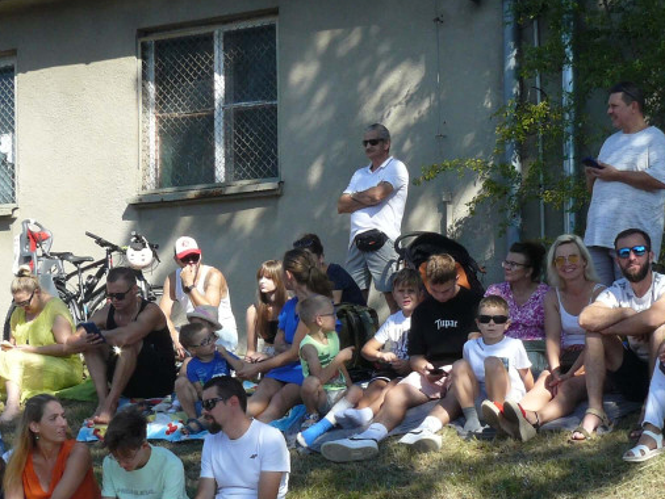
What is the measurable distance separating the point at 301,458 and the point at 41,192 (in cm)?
696

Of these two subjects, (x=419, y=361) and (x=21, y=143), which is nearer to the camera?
(x=419, y=361)

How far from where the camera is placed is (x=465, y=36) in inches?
503

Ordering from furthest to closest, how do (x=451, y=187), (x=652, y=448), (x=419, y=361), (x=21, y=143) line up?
(x=21, y=143) → (x=451, y=187) → (x=419, y=361) → (x=652, y=448)

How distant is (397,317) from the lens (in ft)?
33.9

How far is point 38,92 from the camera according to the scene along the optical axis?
15256 millimetres

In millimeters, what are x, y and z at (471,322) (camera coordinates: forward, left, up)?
(10024, -1029, -542)

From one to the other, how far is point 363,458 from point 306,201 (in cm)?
502

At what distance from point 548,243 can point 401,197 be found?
1.38 metres

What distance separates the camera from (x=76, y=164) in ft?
49.0

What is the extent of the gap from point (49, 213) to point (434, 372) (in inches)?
268

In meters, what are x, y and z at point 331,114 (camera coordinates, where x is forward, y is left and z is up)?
(13.50, 0.01, 1.33)

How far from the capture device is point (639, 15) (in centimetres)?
1181

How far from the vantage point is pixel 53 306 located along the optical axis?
40.6 ft

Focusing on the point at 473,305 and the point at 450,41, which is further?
the point at 450,41

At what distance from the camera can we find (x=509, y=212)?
40.6ft

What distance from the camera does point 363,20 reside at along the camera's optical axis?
1340 cm

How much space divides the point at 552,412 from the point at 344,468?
146 cm

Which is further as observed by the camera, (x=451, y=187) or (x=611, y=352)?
(x=451, y=187)

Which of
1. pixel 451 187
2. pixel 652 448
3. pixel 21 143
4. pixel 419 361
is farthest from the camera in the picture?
pixel 21 143

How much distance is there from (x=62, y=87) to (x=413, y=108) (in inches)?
170

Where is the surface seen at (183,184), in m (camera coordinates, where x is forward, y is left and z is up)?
(14.53, 1.60, 0.70)

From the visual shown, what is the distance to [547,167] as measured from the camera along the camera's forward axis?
12152mm
